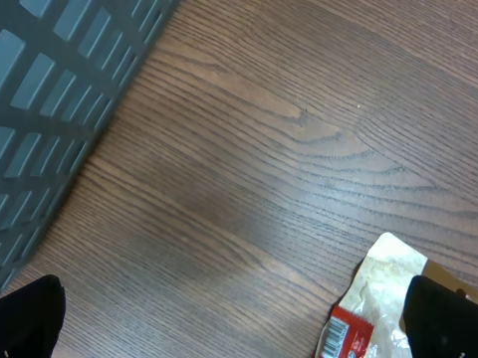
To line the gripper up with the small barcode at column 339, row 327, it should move 9 cm to the right and 15 cm down.
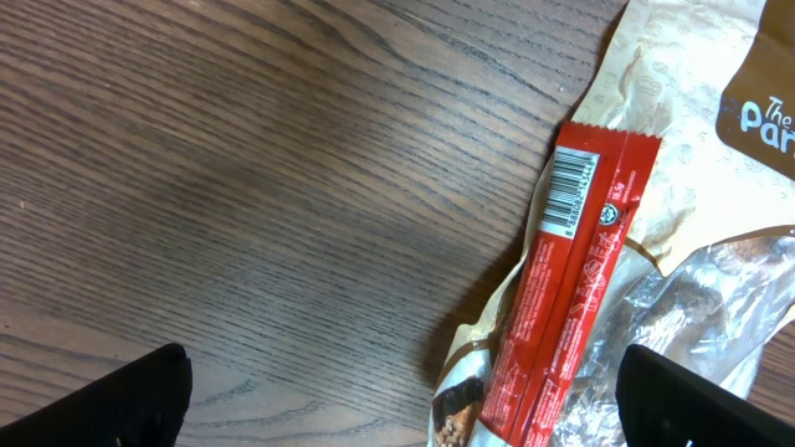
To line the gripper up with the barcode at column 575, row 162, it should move 7 cm to the right and 3 cm up.
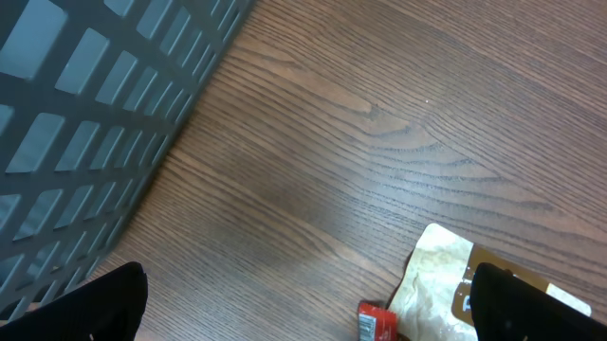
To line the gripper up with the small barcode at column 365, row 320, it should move 6 cm to the right and 17 cm down.
